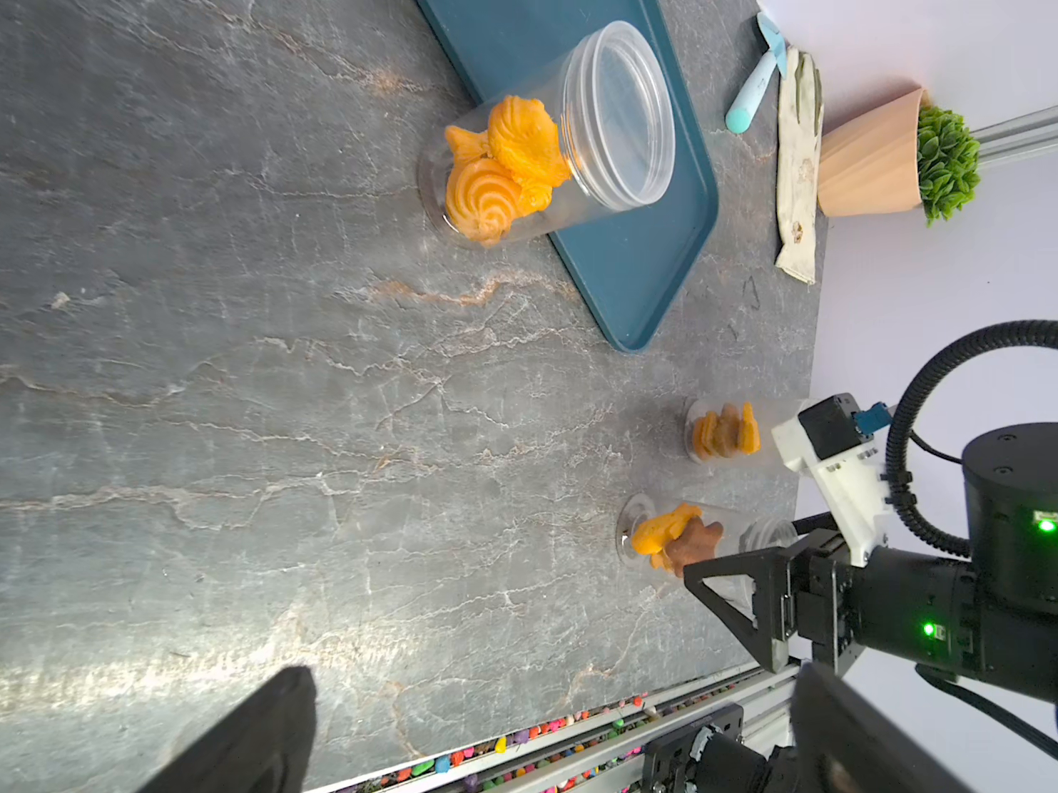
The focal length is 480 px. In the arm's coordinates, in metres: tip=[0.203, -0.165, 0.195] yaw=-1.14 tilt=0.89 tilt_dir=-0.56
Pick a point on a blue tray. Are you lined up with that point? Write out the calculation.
Blue tray: at (628, 254)
Where the gripper would land, going straight down: (262, 534)
Offset right in the image ≈ 0.260 m
Offset up in the image ≈ 0.169 m
Image right, in the arm's axes = (cos(yaw), sin(yaw)) = (cos(-1.14), sin(-1.14)) = (0.418, -0.909)
Image up, in the arm's axes = (-sin(yaw), cos(yaw)) = (0.909, 0.418)
Move = offset right × image right + offset up × image up = 0.260 × (0.418, -0.909) + 0.169 × (0.909, 0.418) = (0.262, -0.166) m
New position = tip + move = (0.203, -0.165) + (0.262, -0.166) = (0.465, -0.331) m
Distance to move = √(0.262² + (-0.166)²) = 0.310 m
Lined up (within 0.02 m)? 0.310 ≥ 0.02, so no
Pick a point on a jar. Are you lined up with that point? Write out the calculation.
Jar: at (556, 155)
Where the gripper would land, going straight down: (262, 534)
Offset right in the image ≈ 0.091 m
Offset up in the image ≈ 0.156 m
Image right, in the arm's axes = (cos(yaw), sin(yaw)) = (cos(-1.14), sin(-1.14)) = (0.418, -0.909)
Image up, in the arm's axes = (-sin(yaw), cos(yaw)) = (0.909, 0.418)
Move = offset right × image right + offset up × image up = 0.091 × (0.418, -0.909) + 0.156 × (0.909, 0.418) = (0.180, -0.018) m
New position = tip + move = (0.203, -0.165) + (0.180, -0.018) = (0.383, -0.183) m
Distance to move = √(0.180² + (-0.018)²) = 0.181 m
Lined up (within 0.02 m)? 0.181 ≥ 0.02, so no
